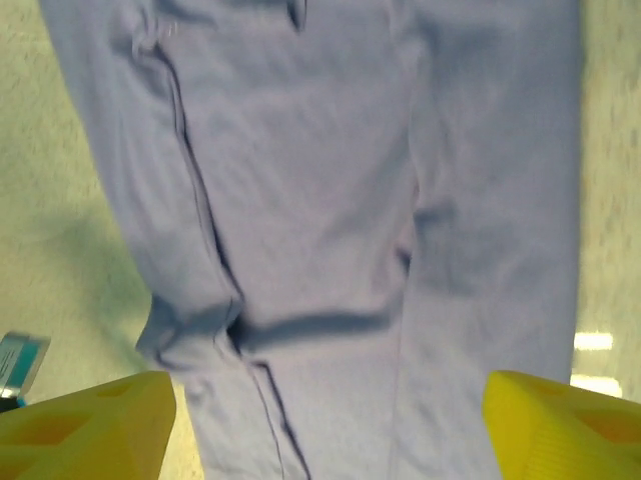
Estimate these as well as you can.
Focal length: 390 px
<question>Estimate how far from the lens the spot at pixel x=29, y=142 is. Answer in metres. Tell me briefly.</question>
<answer>The distance between the lens and the spot at pixel x=29, y=142 is 0.357 m.</answer>
<question>Can you tell if the spot at pixel x=557, y=38 is closer to the camera than the spot at pixel x=179, y=358?</question>
<answer>Yep</answer>
<question>please estimate depth for the spot at pixel x=347, y=161
Answer in metres. Tell me briefly.</question>
<answer>Measured from the camera, the spot at pixel x=347, y=161 is 0.205 m away.</answer>
